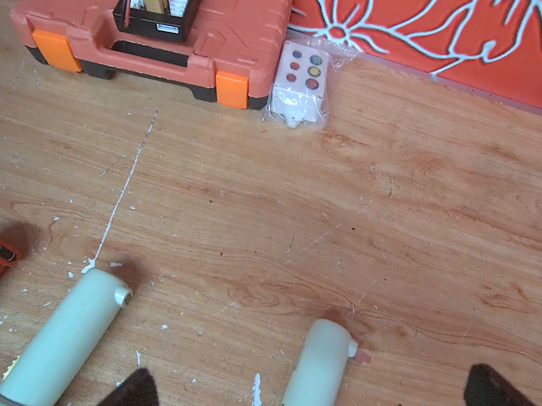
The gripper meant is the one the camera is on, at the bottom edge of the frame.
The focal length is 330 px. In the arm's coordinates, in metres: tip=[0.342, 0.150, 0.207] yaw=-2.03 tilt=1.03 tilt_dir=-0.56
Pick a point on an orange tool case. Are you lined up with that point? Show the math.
Orange tool case: pixel (226, 58)
Spot straight below the gripper: (275, 404)
Gap right in the picture: about -0.074 m
Gap up in the picture: about 0.295 m
Picture right, in the arm's axes = (cos(yaw), sin(yaw)) = (cos(-2.03), sin(-2.03)) = (-0.443, -0.896)
Picture up, in the arm's axes = (-sin(yaw), cos(yaw)) = (0.896, -0.443)
Move = gap right * picture right + gap up * picture up = -0.074 * (-0.443, -0.896) + 0.295 * (0.896, -0.443) = (0.297, -0.064) m
Goal = tip + move = (0.342, 0.150) + (0.297, -0.064) = (0.639, 0.086) m
Length of the move = sqrt(0.297^2 + (-0.064)^2) = 0.304 m
Lined up (within 0.02 m)? 0.304 >= 0.02, so no
